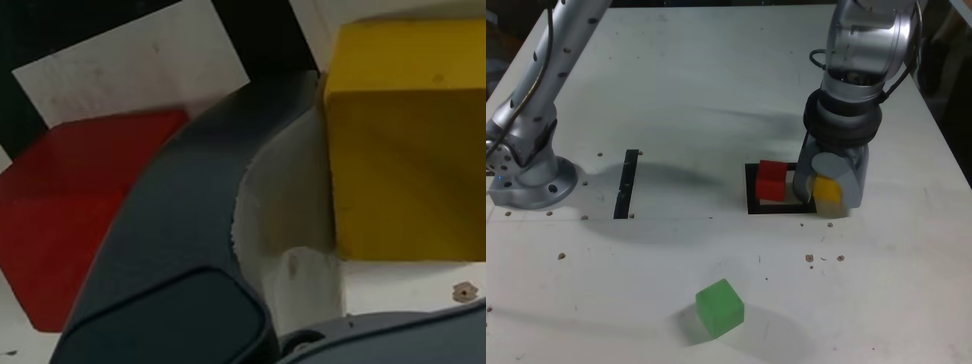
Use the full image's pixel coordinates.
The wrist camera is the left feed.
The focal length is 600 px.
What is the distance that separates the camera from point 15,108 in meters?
0.18

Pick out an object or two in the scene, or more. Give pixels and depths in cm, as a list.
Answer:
- yellow cube (434, 139): 10.4 cm

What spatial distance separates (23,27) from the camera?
162 mm

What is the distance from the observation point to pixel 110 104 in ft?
0.55

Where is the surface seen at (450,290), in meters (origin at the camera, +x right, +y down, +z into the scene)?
(0.063, 0.033, 0.177)

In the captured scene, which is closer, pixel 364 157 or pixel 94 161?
pixel 364 157

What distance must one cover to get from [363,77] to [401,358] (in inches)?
2.45

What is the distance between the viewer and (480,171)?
0.10m

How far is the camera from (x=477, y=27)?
12.6cm

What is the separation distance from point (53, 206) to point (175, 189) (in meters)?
0.06

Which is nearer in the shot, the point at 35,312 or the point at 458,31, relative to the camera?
the point at 458,31

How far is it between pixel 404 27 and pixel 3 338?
0.18 meters

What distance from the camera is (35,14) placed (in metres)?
0.16

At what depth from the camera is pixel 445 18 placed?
0.439ft

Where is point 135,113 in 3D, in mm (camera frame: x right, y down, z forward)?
(-29, -19, 168)

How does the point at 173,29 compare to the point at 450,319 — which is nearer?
the point at 450,319

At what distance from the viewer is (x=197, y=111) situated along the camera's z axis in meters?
0.16

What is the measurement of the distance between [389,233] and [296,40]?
0.188 feet
